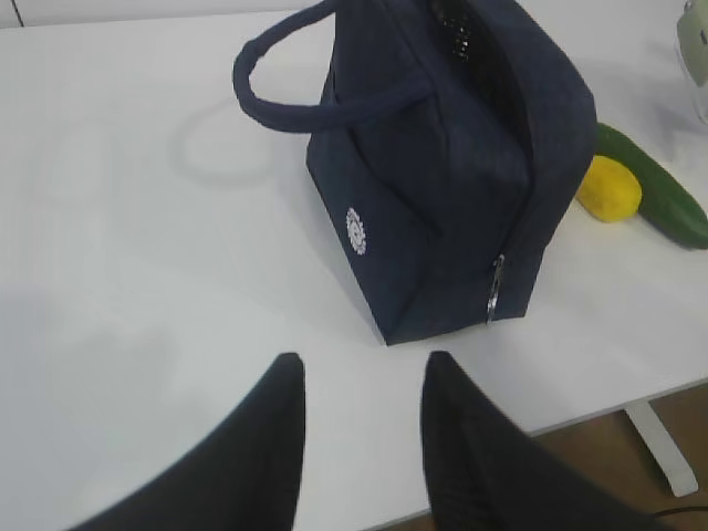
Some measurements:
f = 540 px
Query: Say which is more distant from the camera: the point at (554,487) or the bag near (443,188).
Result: the bag near (443,188)
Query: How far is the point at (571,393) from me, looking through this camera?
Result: 402 mm
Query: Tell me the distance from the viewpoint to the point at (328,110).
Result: 301 mm
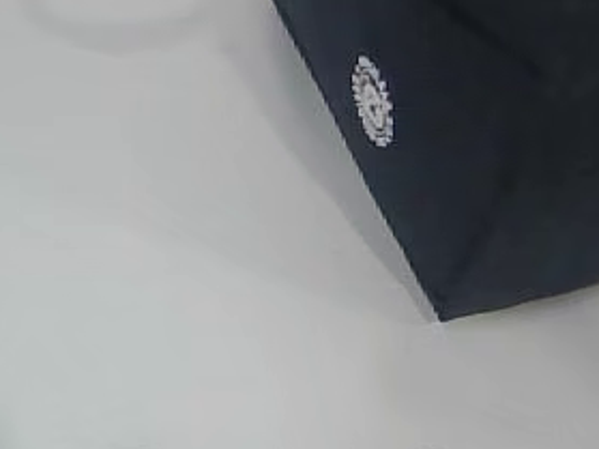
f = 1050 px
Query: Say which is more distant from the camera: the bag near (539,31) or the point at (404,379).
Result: the point at (404,379)
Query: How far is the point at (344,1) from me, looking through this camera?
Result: 405 mm
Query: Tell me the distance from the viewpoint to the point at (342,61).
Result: 426 mm
